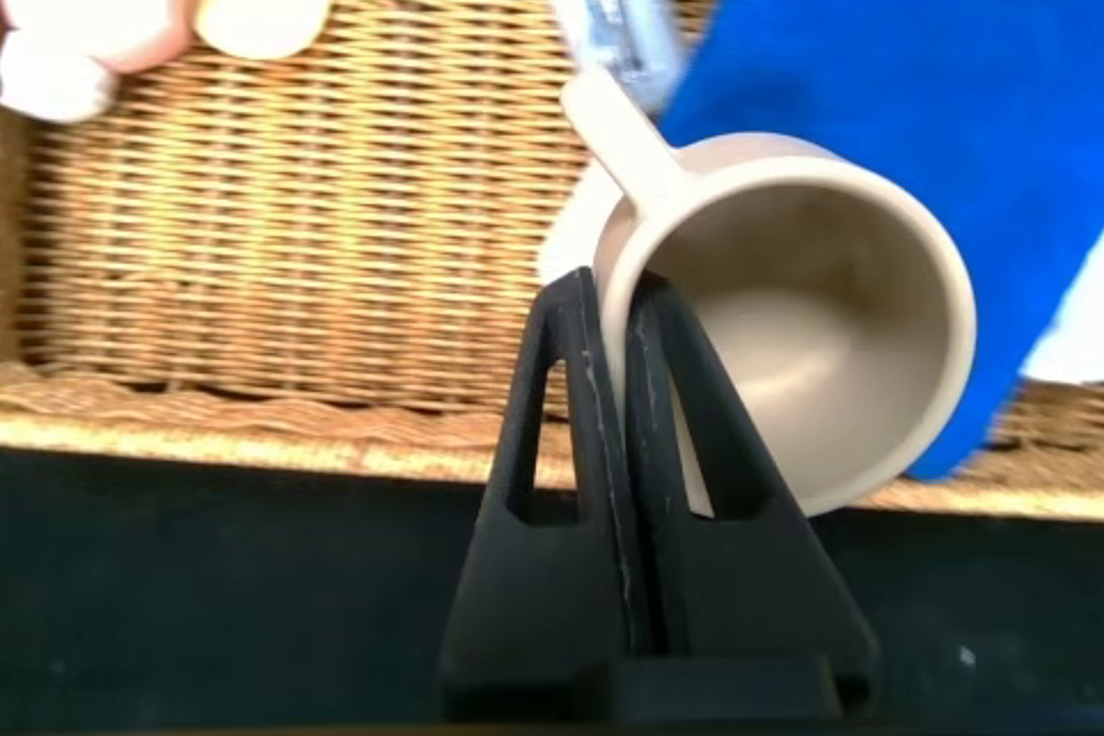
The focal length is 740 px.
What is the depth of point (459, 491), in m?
0.251
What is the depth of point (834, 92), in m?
0.193
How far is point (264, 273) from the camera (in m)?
0.244
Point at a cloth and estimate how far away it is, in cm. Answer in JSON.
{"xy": [956, 44], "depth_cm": 19.3}
